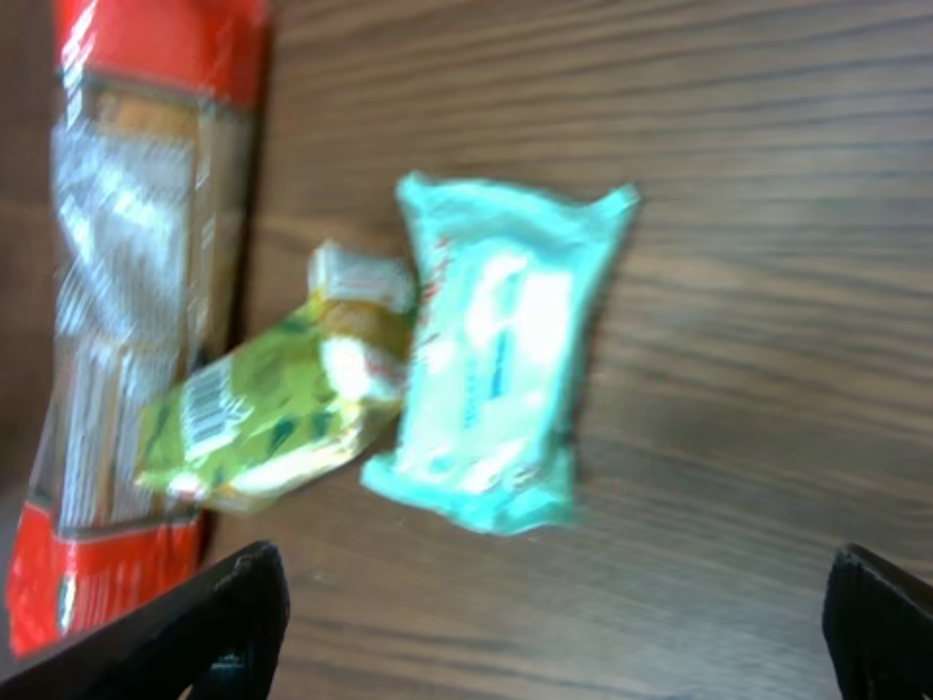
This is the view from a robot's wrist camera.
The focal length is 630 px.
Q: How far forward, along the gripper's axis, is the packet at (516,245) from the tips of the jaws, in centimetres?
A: 13.1 cm
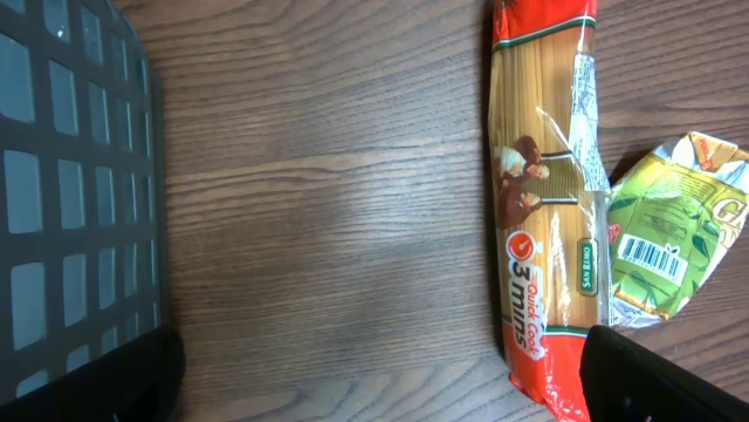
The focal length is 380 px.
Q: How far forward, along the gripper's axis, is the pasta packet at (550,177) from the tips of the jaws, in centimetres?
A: 13.8 cm
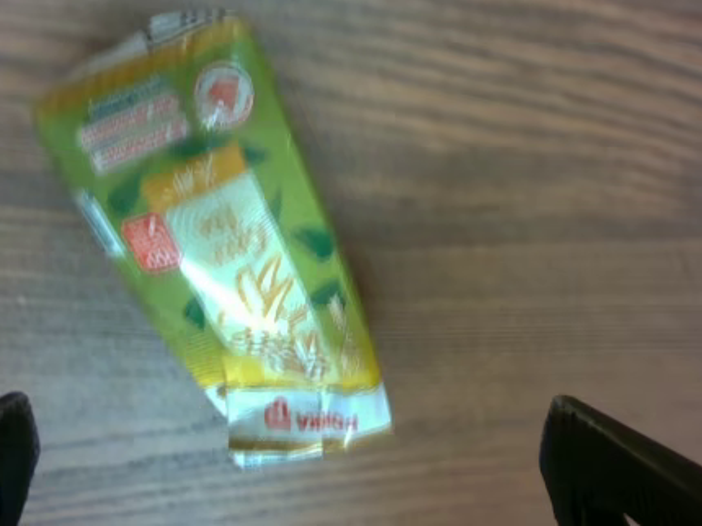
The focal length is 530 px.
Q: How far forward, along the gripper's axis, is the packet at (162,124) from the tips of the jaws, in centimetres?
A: 5.5 cm
